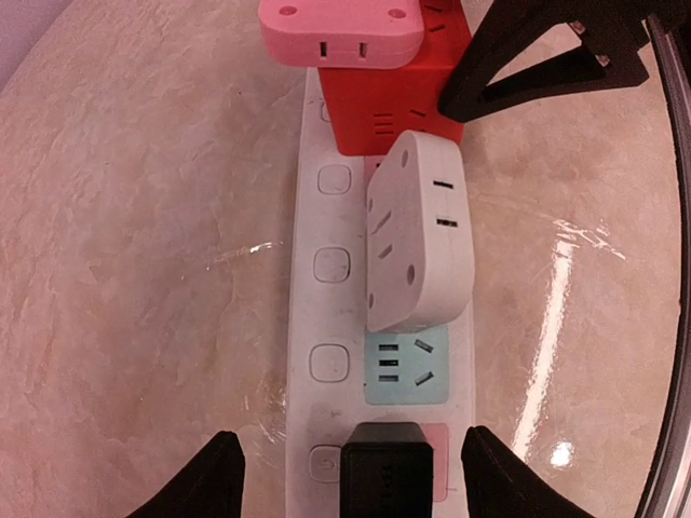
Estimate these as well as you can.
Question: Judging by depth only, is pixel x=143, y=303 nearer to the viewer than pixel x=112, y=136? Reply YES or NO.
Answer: YES

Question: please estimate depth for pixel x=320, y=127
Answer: 183 mm

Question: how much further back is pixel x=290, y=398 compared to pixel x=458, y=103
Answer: 21 mm

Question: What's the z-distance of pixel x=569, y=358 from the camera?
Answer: 166 mm

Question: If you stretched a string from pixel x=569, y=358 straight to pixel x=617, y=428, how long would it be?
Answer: 50 mm

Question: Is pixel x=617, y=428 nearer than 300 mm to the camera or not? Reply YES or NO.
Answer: YES

